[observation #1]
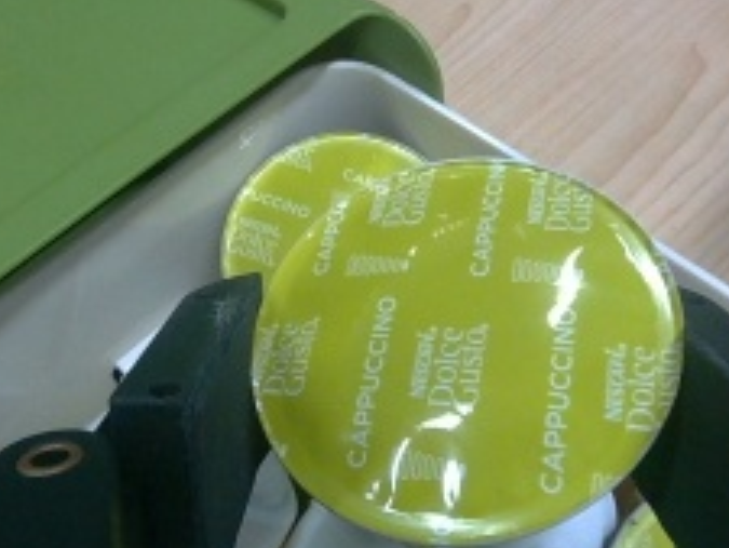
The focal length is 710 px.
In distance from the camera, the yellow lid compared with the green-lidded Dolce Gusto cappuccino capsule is closer.
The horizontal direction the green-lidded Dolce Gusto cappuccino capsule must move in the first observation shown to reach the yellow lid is right.
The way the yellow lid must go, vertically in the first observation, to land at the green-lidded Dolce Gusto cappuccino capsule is up.
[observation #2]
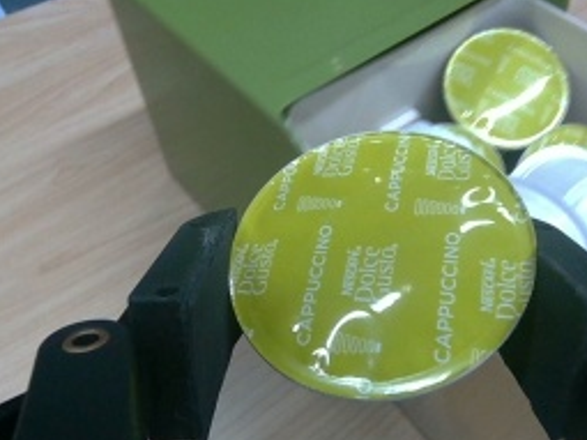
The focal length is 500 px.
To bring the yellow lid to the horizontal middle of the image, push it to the left.
